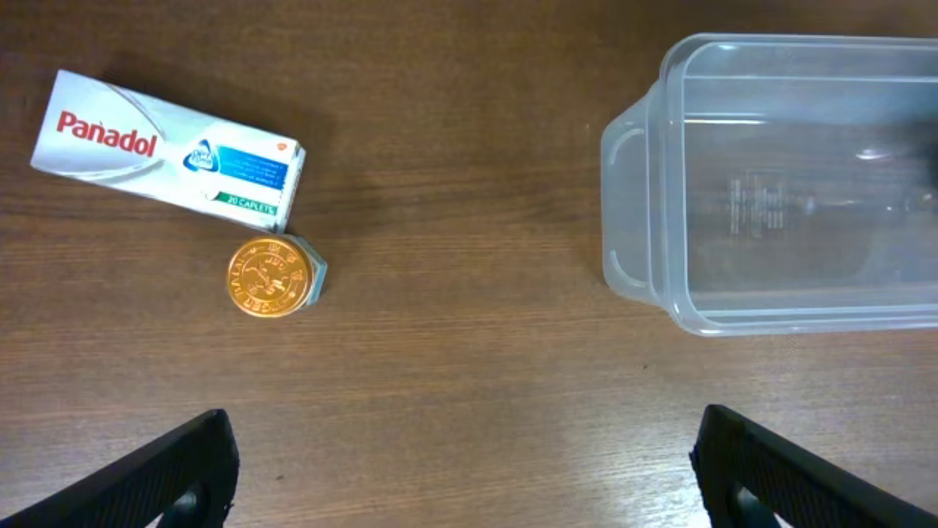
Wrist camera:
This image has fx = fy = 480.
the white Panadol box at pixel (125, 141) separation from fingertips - 10 inches.
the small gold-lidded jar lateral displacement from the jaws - Left by 4 inches.
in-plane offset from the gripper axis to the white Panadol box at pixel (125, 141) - Left by 7 inches, then up by 1 inch.
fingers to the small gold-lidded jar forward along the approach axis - 5 inches.
